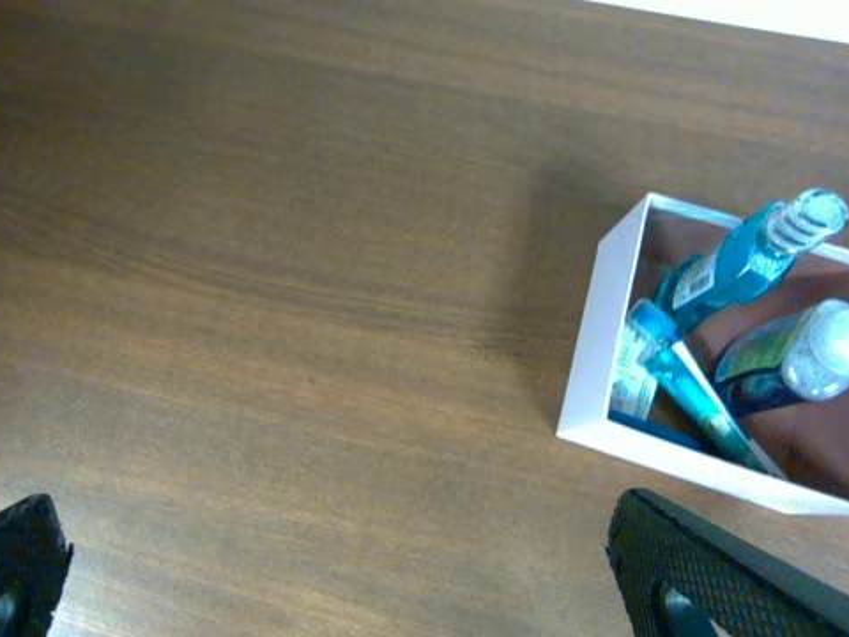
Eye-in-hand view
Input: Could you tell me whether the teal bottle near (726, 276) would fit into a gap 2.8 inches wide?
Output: yes
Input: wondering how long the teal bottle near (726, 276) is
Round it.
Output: 6 inches
